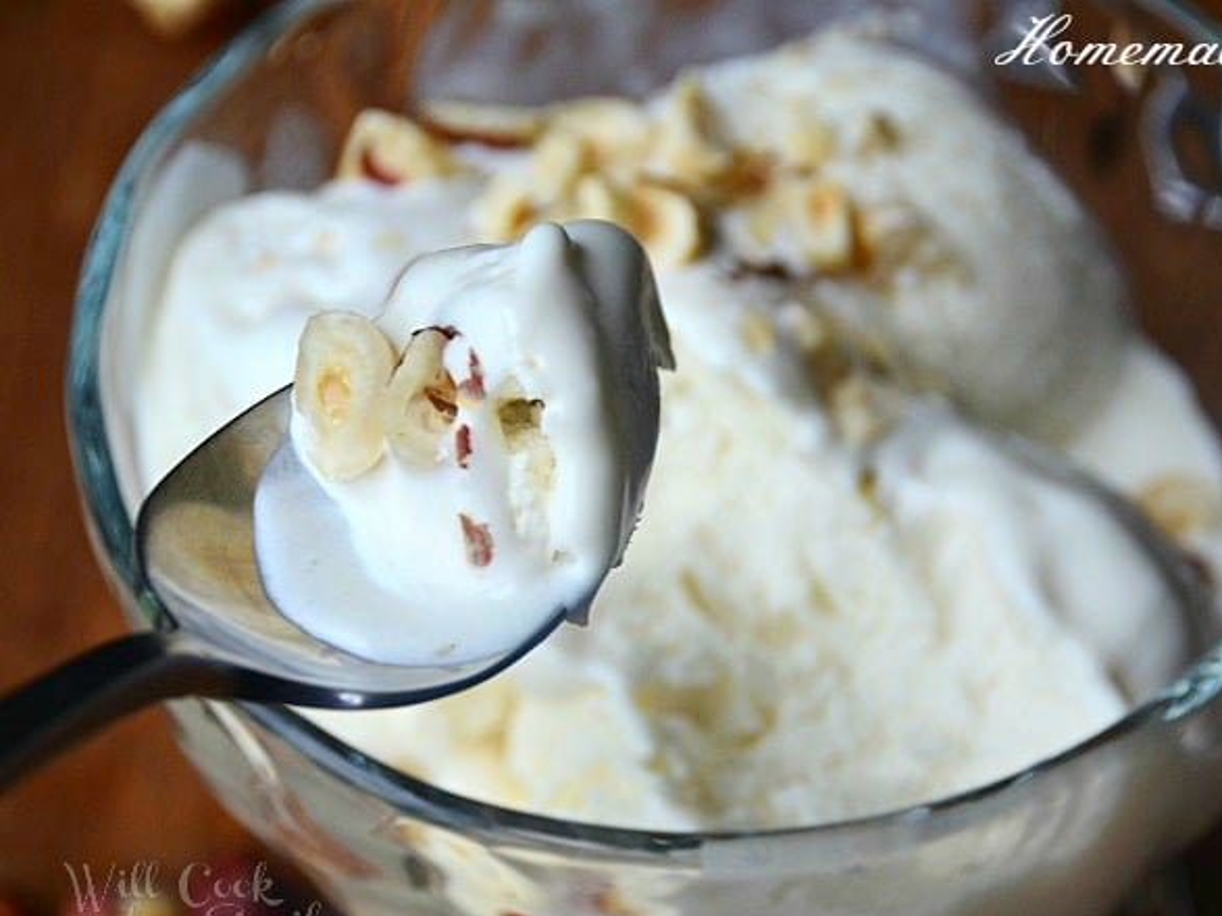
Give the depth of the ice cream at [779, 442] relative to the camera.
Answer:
About 290 mm.
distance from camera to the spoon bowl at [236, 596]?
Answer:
About 248 mm.
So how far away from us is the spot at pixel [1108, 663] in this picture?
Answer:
About 287 mm.
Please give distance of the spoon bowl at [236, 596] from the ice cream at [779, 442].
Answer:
About 62 mm.
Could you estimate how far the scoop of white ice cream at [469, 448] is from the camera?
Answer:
About 238 mm.
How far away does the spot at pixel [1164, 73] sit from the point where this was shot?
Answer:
About 333 mm.
